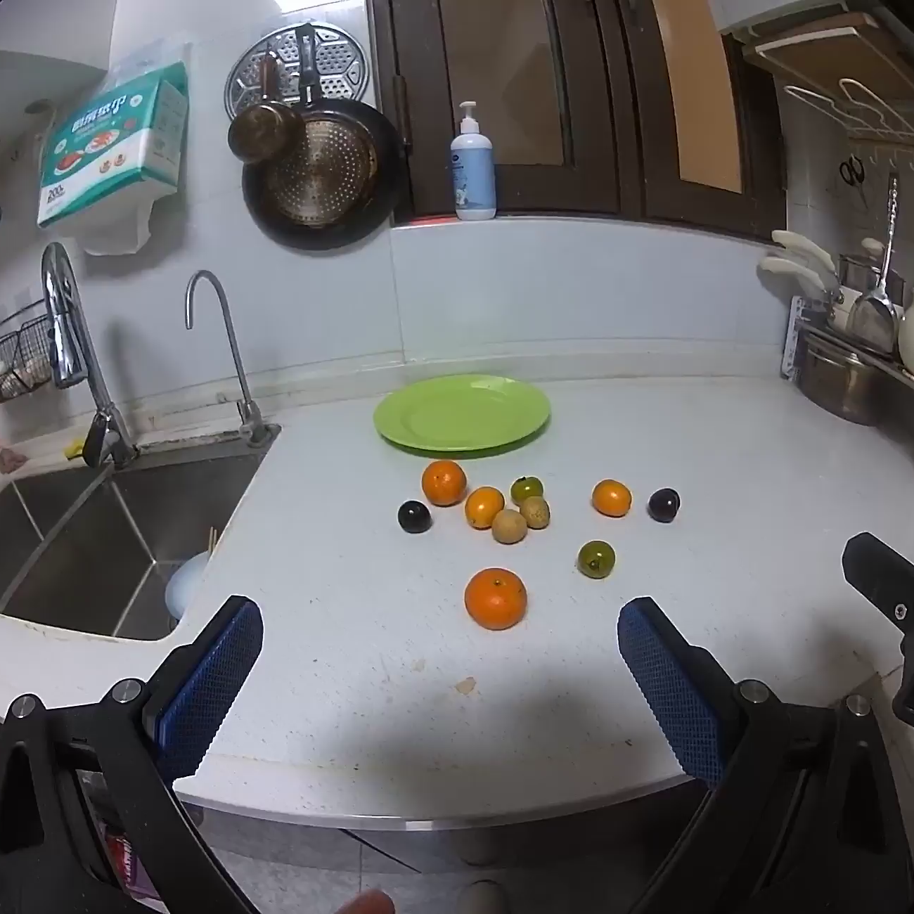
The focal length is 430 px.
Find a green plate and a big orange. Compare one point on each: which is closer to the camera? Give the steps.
Green plate: pixel (451, 414), depth: about 55.5 cm
Big orange: pixel (493, 595), depth: about 26.5 cm
Comparison: 26.5 < 55.5
Answer: big orange
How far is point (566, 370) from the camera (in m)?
0.636
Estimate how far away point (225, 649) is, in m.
0.084
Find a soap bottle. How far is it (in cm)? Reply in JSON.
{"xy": [470, 153], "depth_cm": 47.2}
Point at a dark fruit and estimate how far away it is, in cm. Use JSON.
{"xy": [415, 519], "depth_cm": 36.1}
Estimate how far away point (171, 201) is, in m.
0.462
